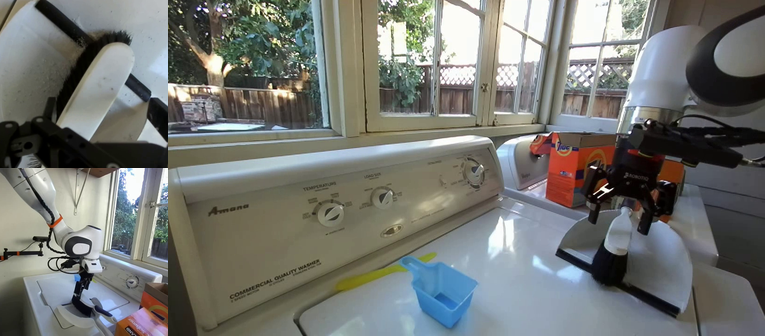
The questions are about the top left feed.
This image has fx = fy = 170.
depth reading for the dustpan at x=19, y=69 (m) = 0.213
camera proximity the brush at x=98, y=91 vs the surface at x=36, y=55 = brush at x=98, y=91
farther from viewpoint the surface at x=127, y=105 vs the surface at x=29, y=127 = surface at x=127, y=105
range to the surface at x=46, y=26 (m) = 0.204
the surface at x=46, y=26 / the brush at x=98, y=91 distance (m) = 0.104
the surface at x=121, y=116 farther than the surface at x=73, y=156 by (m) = 0.172
